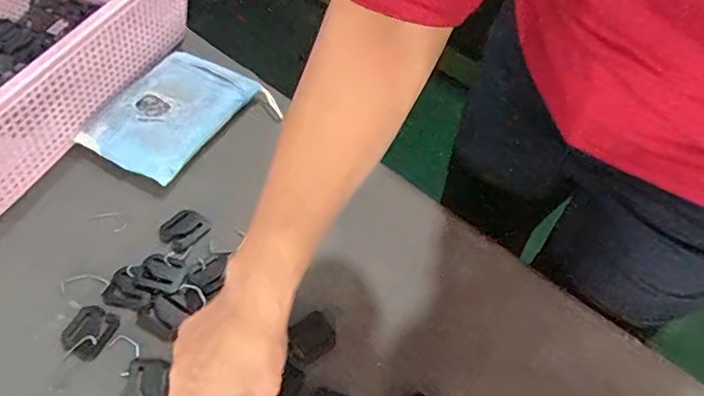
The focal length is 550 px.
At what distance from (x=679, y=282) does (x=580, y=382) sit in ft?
0.41

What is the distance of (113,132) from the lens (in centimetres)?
54.5

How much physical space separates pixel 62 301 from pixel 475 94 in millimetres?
434

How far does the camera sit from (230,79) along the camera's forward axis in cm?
60.6

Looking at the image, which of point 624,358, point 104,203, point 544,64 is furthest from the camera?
point 104,203

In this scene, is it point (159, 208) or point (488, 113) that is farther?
point (488, 113)

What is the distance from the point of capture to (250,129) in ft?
2.01

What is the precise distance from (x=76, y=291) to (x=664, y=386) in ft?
1.61

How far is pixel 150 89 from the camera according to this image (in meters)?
0.58

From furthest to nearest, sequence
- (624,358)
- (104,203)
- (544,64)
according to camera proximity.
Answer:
1. (104,203)
2. (624,358)
3. (544,64)

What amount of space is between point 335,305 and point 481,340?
0.426ft

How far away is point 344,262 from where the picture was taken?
1.617 feet

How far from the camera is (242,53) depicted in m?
1.84

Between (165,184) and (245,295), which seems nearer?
(245,295)

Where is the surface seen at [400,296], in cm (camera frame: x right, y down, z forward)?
(4.3, 8.7, 49.0)

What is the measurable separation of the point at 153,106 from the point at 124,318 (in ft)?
0.73

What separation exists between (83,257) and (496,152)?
41.7cm

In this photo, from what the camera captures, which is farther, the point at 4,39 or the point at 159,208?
the point at 4,39

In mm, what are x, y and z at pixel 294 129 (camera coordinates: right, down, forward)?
(-36, -43, 346)

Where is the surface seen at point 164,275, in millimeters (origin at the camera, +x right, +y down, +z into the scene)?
(-162, 67, 478)

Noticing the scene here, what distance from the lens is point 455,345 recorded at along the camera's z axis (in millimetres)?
471

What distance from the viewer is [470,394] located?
447 millimetres

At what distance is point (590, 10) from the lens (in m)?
0.35
